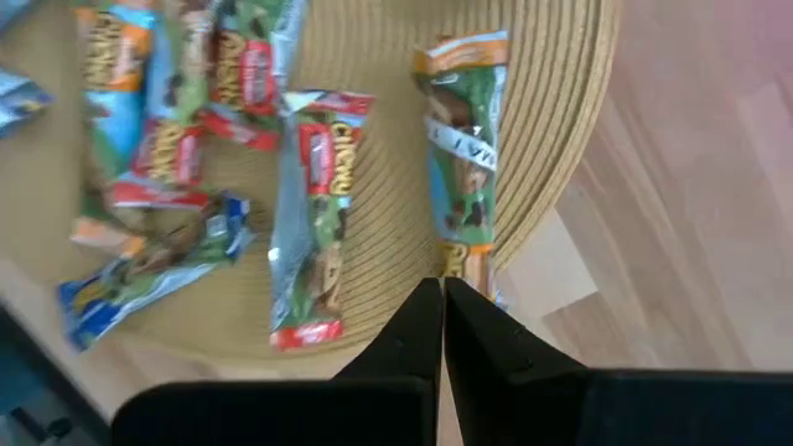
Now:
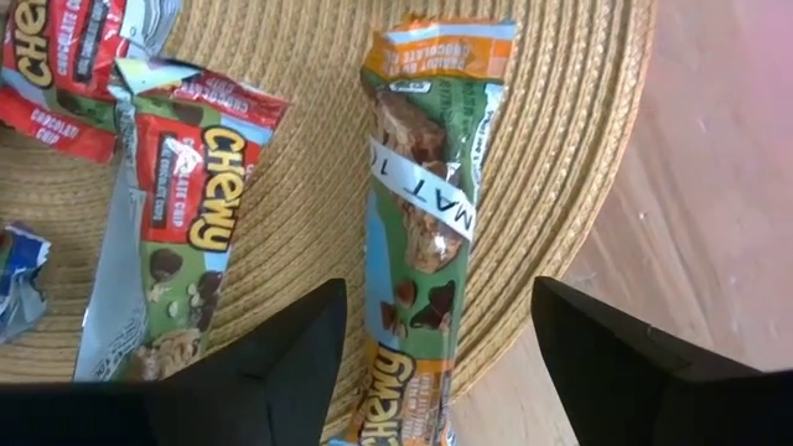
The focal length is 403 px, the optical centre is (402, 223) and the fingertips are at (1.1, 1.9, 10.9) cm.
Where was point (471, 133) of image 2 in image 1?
[487, 103]
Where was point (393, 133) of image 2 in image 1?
[438, 111]
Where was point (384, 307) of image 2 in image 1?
[446, 218]
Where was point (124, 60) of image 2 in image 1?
[285, 93]
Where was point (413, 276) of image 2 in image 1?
[462, 197]
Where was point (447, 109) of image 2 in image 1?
[470, 90]
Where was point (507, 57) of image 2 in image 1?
[509, 48]
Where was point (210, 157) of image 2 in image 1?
[335, 142]
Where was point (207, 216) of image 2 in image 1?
[338, 176]
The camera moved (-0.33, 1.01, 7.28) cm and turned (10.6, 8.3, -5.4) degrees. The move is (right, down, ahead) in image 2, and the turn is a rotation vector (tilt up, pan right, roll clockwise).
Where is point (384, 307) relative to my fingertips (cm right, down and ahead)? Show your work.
Match in image 1: (446, 218)
Lens distortion: small, but the shift is too small to rely on once the turn is undone
Estimated depth ~ 11.1 cm
Right of the camera = (x - centre x) * depth / focal length = (384 - 402) * 11.1 / 403 = -0.5 cm
Down from the camera = (y - centre y) * depth / focal length = (307 - 223) * 11.1 / 403 = 2.3 cm
From the fingertips = (right, down, depth) - fingertips = (-0.5, 2.3, 11.1) - (1.1, 1.9, 10.9) = (-1.6, 0.4, 0.2) cm
Would the fingertips close on that exact spot? yes
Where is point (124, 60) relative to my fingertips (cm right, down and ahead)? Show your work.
Match in image 1: (285, 93)
Lens distortion: small
With the camera's turn undone = (285, 93) rotated by (-10.6, -8.3, 5.4) degrees = (235, 154)
Shift in x = 235 - 124 = 111 px
Pixels from centre = 235 - 402 = -167 px
Depth = (focal length * move right - pixels from centre * move ahead) / shift = (403 * (-0.33) - (-167) * 7.28) / 111 = (-132.99 - (-1215.76)) / 111 = 1082.77 / 111 = 9.8 cm
Right of the camera = (x - centre x) * depth / focal length = (124 - 402) * 9.8 / 403 = -6.8 cm
Down from the camera = (y - centre y) * depth / focal length = (60 - 223) * 9.8 / 403 = -4.0 cm
From the fingertips = (right, down, depth) - fingertips = (-6.8, -4.0, 9.8) - (1.1, 1.9, 10.9) = (-7.9, -5.9, -1.1) cm
Would the fingertips close on that exact spot? no
